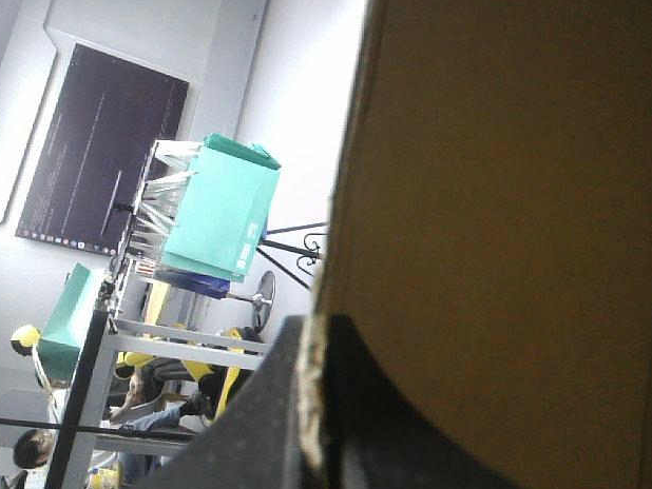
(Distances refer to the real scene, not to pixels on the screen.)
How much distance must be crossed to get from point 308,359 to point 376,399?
0.055ft

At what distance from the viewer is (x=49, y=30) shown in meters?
4.053

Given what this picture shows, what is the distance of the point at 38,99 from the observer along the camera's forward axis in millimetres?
4045

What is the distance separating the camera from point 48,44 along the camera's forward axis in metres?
4.065

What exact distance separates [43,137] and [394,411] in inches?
182.12

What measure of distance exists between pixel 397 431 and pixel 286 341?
0.034 metres

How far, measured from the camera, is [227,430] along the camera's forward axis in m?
0.074

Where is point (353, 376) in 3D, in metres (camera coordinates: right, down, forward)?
(0.005, 0.022, 0.090)

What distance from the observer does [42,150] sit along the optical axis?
4033 millimetres

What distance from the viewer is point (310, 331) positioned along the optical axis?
4.14 inches

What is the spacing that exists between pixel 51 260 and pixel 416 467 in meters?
4.549

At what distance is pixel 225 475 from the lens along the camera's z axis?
6.2cm

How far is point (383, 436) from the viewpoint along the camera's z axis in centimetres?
7.3

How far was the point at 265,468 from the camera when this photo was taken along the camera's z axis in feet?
0.211

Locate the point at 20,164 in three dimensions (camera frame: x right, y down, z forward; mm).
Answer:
(-2357, -618, 3998)

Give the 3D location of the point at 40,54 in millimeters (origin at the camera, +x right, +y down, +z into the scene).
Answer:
(-2255, -1509, 4052)

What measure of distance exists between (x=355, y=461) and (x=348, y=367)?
2.7 centimetres
